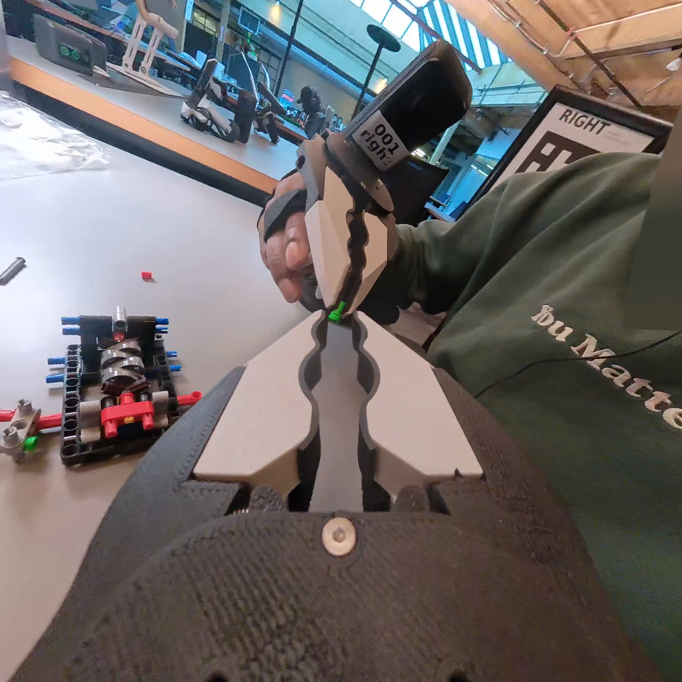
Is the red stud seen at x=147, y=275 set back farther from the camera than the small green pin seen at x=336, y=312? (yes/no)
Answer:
Yes.
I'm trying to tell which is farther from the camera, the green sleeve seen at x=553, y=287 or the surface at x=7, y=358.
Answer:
The green sleeve seen at x=553, y=287.
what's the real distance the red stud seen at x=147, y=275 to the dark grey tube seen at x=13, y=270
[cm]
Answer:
8.9 centimetres.
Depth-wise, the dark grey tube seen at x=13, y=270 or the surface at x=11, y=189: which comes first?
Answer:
The dark grey tube seen at x=13, y=270.
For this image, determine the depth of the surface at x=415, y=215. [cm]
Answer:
112.8 centimetres.
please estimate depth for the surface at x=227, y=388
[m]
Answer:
0.087 metres.
